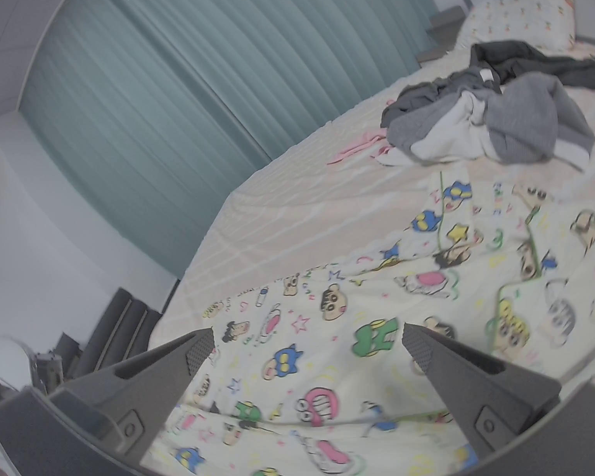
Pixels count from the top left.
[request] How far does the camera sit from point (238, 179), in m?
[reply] 1.441
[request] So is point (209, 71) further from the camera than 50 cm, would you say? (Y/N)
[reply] Y
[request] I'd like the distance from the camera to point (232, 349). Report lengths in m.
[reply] 0.291
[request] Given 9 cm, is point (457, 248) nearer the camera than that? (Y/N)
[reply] N
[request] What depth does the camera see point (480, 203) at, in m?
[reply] 0.179
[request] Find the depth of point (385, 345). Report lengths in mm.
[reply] 168
